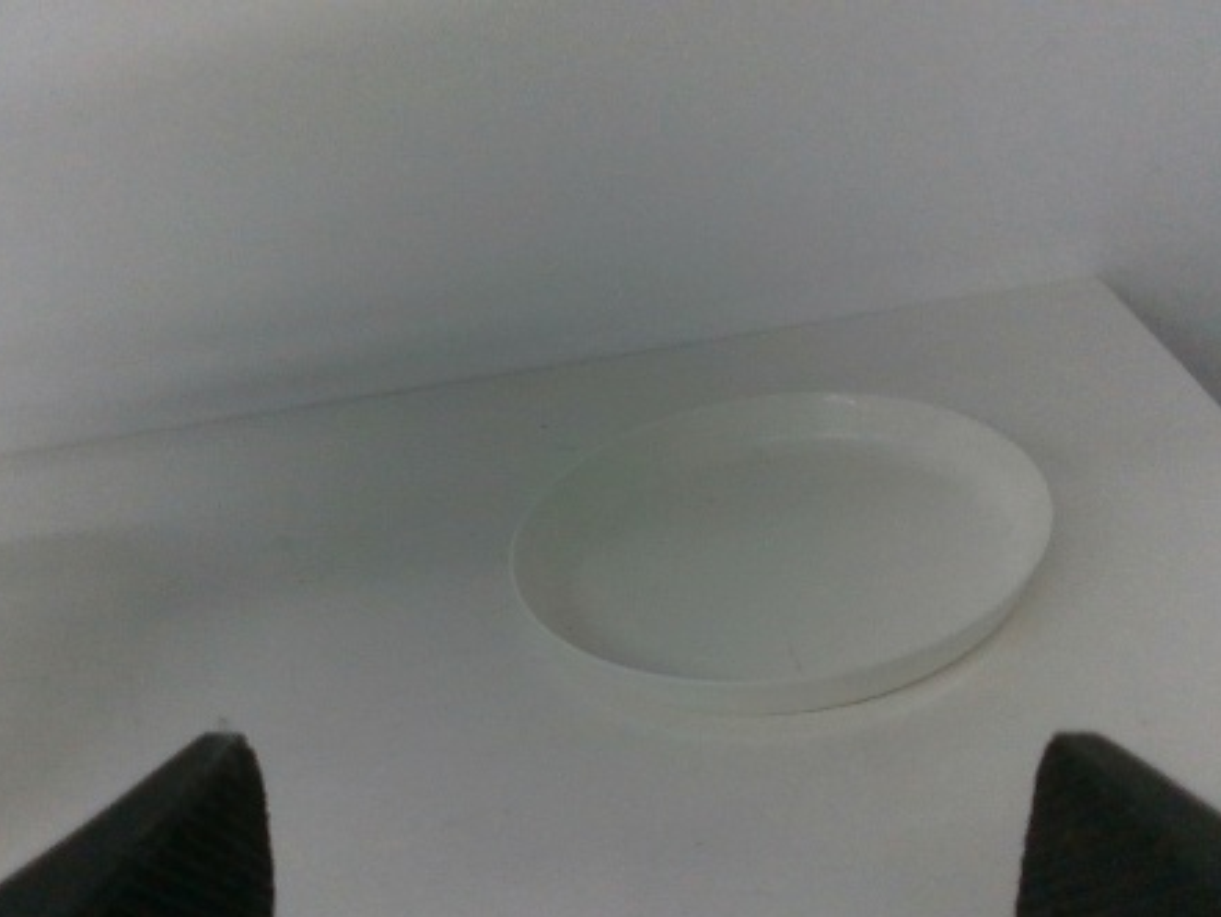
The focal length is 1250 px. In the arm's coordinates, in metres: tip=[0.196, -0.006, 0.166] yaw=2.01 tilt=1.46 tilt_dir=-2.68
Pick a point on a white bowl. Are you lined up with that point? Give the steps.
White bowl: pixel (788, 548)
Where the gripper would land if lowered straight down: below the image
Offset right in the image ≈ 0.044 m
Offset up in the image ≈ 0.303 m
Image right, in the arm's axes = (cos(yaw), sin(yaw)) = (cos(2.01), sin(2.01)) = (-0.425, 0.905)
Image up, in the arm's axes = (-sin(yaw), cos(yaw)) = (-0.905, -0.425)
Move = offset right * image right + offset up * image up = 0.044 * (-0.425, 0.905) + 0.303 * (-0.905, -0.425) = (-0.293, -0.089) m
Goal = tip + move = (0.196, -0.006) + (-0.293, -0.089) = (-0.097, -0.095) m
Distance to move = sqrt((-0.293)^2 + (-0.089)^2) = 0.306 m
Lined up (within 0.02 m)? 0.306 >= 0.02, so no
